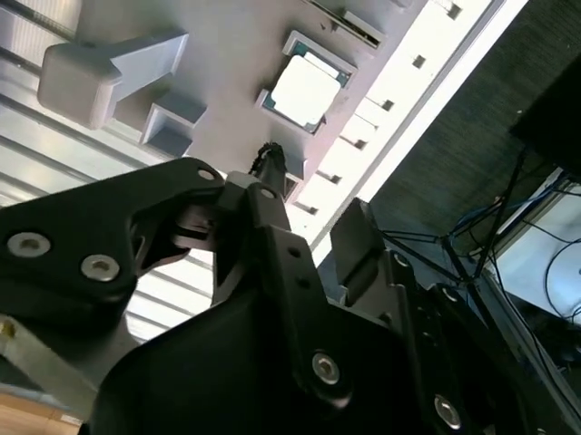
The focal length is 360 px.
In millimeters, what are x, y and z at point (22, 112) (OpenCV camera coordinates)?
(-234, -89, 312)

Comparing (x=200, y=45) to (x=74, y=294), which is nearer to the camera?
(x=74, y=294)

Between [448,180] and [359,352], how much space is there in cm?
129.8

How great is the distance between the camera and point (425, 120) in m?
0.30

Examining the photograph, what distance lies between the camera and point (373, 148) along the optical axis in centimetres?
32.0

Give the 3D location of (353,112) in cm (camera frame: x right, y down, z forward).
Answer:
(5.3, -8.4, 29.7)

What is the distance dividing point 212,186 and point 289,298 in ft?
0.17

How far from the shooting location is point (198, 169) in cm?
11.5

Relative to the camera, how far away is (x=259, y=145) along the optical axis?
31.5cm

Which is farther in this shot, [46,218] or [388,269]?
[388,269]

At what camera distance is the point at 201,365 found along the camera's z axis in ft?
0.21

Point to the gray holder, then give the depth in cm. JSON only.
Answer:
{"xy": [275, 101], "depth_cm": 28.1}

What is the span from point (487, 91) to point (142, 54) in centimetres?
115.4

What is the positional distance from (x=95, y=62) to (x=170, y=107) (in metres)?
0.11

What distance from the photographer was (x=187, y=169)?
112 millimetres

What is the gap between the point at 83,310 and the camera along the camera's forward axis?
0.210ft

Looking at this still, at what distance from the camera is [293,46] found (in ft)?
0.85

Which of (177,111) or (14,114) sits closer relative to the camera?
(177,111)
